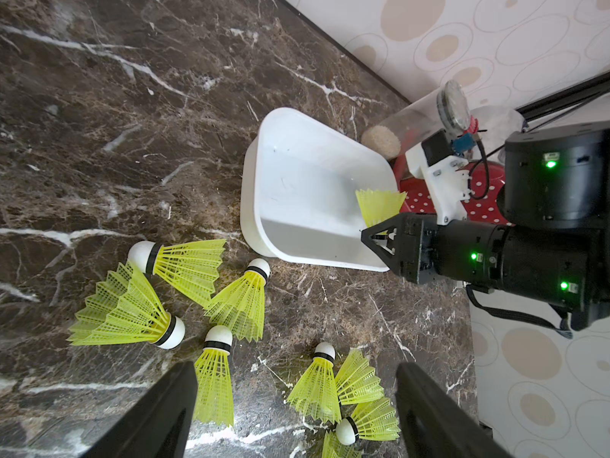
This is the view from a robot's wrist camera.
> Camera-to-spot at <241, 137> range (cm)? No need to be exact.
The camera is 32 centimetres from the spot at <241, 137>.
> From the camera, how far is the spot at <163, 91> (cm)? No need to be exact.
About 27 centimetres from the camera.
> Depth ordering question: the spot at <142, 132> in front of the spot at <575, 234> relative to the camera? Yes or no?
no
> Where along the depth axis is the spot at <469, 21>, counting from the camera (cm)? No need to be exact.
It's about 48 centimetres away.
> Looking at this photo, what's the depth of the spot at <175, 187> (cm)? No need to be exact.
26 centimetres from the camera.
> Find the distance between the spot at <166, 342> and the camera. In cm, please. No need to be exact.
About 22 centimetres.
